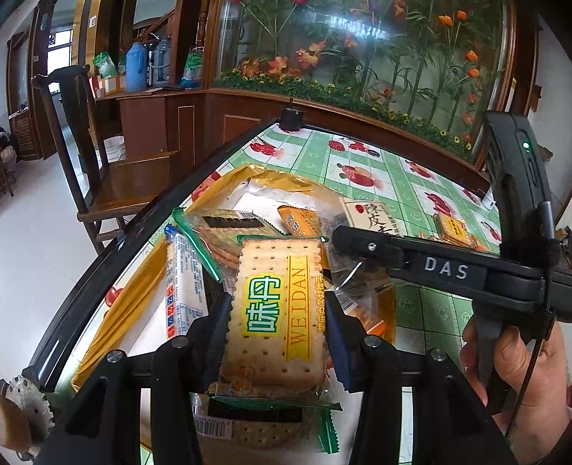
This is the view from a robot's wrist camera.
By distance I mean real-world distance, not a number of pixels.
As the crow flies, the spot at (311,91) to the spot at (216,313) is 52 in.
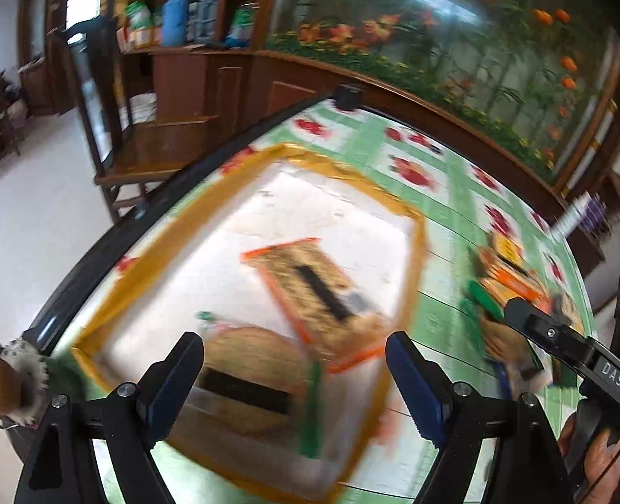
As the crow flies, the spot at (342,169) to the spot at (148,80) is 75 in.
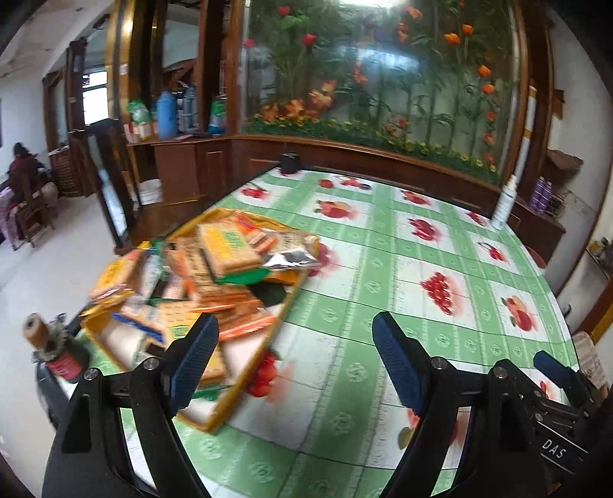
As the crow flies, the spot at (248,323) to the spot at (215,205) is 12 in.
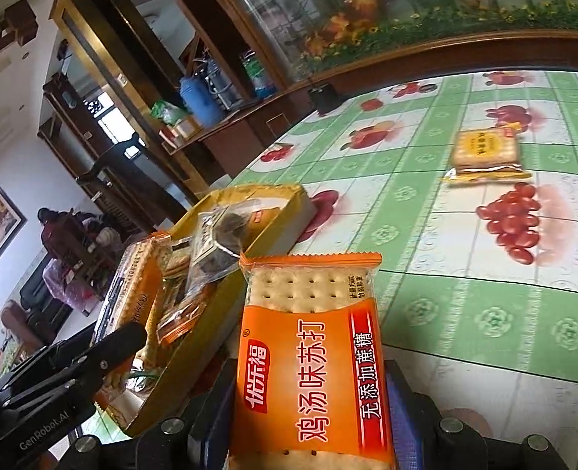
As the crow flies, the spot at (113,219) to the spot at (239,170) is 116 in.
